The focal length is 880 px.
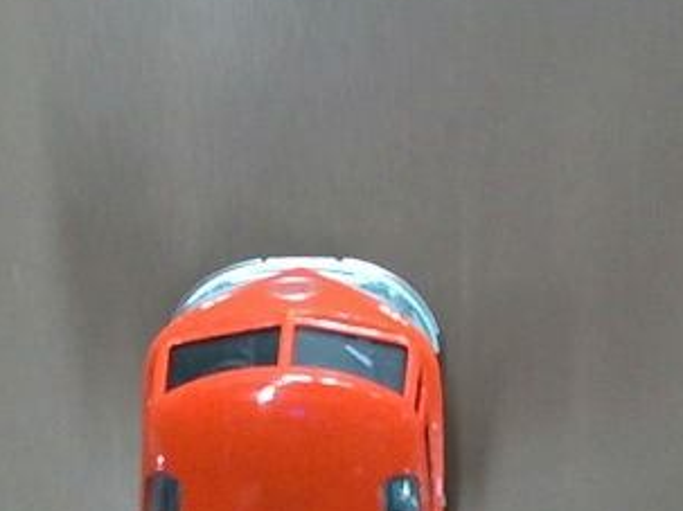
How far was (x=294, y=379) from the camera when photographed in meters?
0.125

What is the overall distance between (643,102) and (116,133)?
0.332 ft

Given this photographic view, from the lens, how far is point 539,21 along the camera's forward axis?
0.165 metres

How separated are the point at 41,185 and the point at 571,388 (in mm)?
111

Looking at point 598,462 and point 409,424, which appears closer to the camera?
point 409,424

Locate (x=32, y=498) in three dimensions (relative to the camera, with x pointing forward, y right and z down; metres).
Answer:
(0.176, -0.062, 0.049)

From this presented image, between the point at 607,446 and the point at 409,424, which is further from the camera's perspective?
the point at 607,446

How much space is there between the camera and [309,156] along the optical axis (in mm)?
168

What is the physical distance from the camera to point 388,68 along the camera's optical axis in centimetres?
16.7

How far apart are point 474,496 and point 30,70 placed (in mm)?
120

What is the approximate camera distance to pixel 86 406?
174mm

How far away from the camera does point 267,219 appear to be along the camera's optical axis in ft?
0.556

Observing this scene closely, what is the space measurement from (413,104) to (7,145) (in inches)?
3.10

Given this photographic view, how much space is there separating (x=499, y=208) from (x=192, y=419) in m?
0.076

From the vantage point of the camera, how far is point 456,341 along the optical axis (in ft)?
0.562

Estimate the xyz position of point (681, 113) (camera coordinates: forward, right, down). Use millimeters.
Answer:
(166, 65, -27)

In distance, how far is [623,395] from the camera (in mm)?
172

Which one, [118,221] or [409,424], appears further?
[118,221]

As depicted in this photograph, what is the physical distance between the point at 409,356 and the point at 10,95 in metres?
0.094

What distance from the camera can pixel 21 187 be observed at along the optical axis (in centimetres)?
17.0

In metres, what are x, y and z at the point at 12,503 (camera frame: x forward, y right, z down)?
(0.176, -0.067, 0.050)
